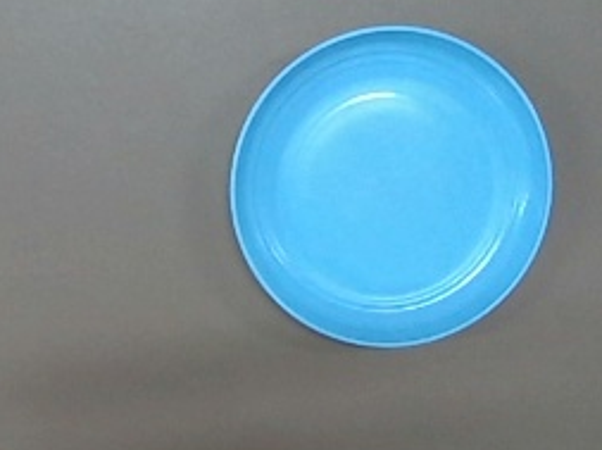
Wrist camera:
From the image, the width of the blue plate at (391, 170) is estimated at 20cm.
